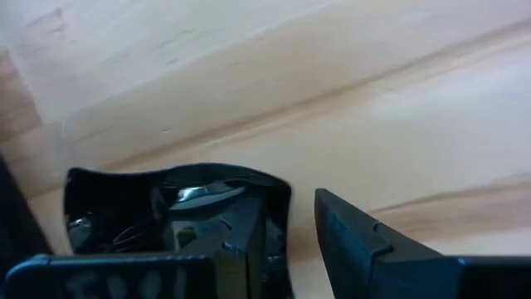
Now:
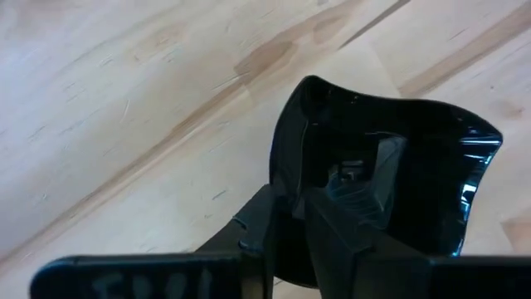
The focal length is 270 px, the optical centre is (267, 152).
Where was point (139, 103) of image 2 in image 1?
out of view
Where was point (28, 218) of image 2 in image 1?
[397, 37]
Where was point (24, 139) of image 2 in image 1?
out of view
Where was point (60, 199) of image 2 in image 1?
[464, 19]
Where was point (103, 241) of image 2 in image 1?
[490, 104]
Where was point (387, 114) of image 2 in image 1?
out of view
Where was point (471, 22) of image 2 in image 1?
out of view
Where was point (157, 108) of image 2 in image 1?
out of view
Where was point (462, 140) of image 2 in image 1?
out of view
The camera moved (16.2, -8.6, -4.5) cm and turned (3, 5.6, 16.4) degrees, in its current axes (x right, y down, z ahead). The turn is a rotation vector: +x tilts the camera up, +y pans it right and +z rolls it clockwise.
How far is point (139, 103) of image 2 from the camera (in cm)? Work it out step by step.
Match in image 1: out of view, so can't triangulate
Estimated depth ≈ 13.8 cm
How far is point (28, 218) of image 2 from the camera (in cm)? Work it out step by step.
Match in image 1: (397, 37)
Lens distortion: small
Corrected for the turn = (397, 37) rotated by (-3, -5.6, -16.4) degrees = (331, 30)
Shift in x = 331 - 28 = 303 px
Pixels from centre = 331 - 267 = 64 px
Depth = (focal length · move right - pixels from centre · move ahead) / shift = (270 · 16.2 - 64 · (-4.5)) / 303 = (4374 - (-288)) / 303 = 4662 / 303 = 15.4 cm
